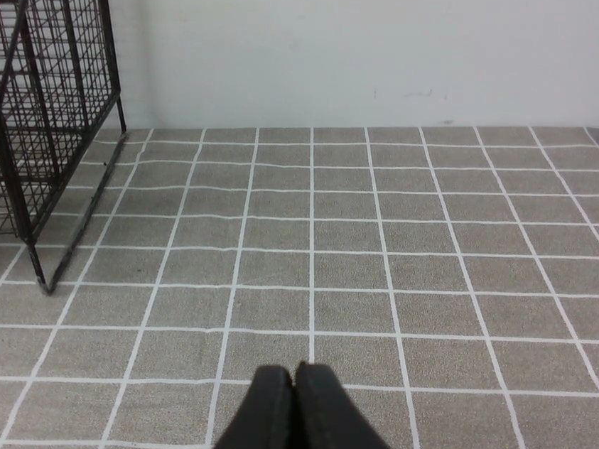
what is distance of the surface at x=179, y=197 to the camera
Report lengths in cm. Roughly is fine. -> 48 cm or so.
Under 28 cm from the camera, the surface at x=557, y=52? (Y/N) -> N
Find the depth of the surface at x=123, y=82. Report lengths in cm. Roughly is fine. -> It's 56 cm away.
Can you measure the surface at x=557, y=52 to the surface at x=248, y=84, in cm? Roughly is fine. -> 26 cm or so.
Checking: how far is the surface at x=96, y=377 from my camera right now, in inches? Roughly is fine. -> Close to 13 in.
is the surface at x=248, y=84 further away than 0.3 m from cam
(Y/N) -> Y
